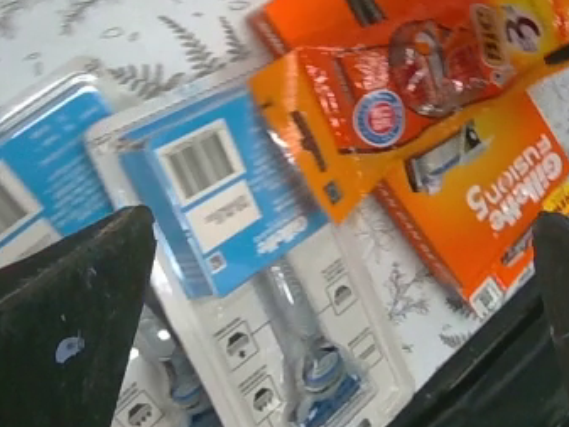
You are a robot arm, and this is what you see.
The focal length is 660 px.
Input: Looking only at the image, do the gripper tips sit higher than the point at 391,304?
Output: yes
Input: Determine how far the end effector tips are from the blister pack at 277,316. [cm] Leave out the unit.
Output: 16.1
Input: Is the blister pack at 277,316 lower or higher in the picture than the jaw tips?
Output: lower
